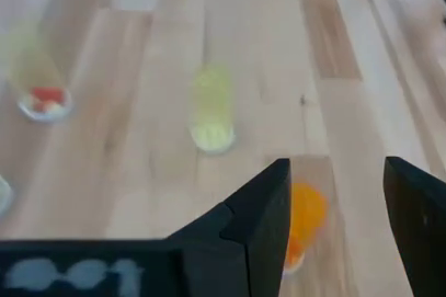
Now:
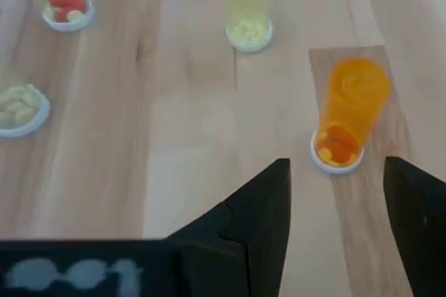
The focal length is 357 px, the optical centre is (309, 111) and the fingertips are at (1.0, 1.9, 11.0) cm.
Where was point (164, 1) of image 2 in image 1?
[138, 99]
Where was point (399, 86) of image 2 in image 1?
[340, 193]
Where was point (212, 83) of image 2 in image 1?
[173, 181]
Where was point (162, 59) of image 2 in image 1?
[129, 153]
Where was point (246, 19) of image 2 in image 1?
[210, 124]
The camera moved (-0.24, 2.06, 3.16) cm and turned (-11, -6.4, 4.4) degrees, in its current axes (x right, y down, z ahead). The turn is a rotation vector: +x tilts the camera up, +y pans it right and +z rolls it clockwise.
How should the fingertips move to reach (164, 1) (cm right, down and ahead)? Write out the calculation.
In image 1: (138, 99)
Lens distortion: small
Corrected for the turn = (138, 99) rotated by (11, 6.4, -4.4) degrees = (179, 43)
Shift in y = 43 − 1 = 42 px
Pixels from centre = 43 − 111 = -68 px
Depth = (focal length × move down − pixels from centre × move ahead) / shift = (357 × 2.06 − (-68) × 3.16) / 42 = (735.42 − (-214.88)) / 42 = 950.3 / 42 = 22.6 cm
Right of the camera = (x − centre x) × depth / focal length = (164 − 309) × 22.6 / 357 = -9.2 cm
Down from the camera = (y − centre y) × depth / focal length = (1 − 111) × 22.6 / 357 = -7.0 cm
From the fingertips = (right, down, depth) − fingertips = (-9.2, -7.0, 22.6) − (1.0, 1.9, 11.0) = (-10.2, -8.9, 11.6) cm
If I closed now, would that point be between the fingertips? no
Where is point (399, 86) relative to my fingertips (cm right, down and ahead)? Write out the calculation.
In image 1: (340, 193)
Lens distortion: small
Corrected for the turn = (340, 193) rotated by (11, 6.4, -4.4) degrees = (383, 120)
Shift in y = 120 − 86 = 34 px
Pixels from centre = 120 − 111 = 9 px
Depth = (focal length × move down − pixels from centre × move ahead) / shift = (357 × 2.06 − 9 × 3.16) / 34 = (735.42 − 28.44) / 34 = 706.98 / 34 = 20.8 cm
Right of the camera = (x − centre x) × depth / focal length = (399 − 309) × 20.8 / 357 = 5.2 cm
Down from the camera = (y − centre y) × depth / focal length = (86 − 111) × 20.8 / 357 = -1.5 cm
From the fingertips = (right, down, depth) − fingertips = (5.2, -1.5, 20.8) − (1.0, 1.9, 11.0) = (4.2, -3.4, 9.8) cm
If I closed now, would that point be between the fingertips? no
